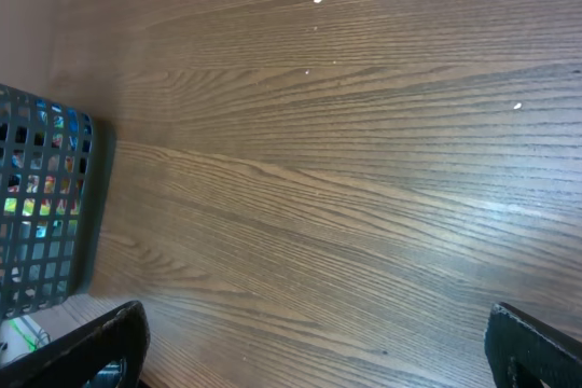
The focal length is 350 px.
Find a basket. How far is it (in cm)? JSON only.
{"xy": [43, 150], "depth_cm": 54.0}
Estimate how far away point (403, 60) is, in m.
0.353
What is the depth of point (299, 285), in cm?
40.2
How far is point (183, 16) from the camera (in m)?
0.557
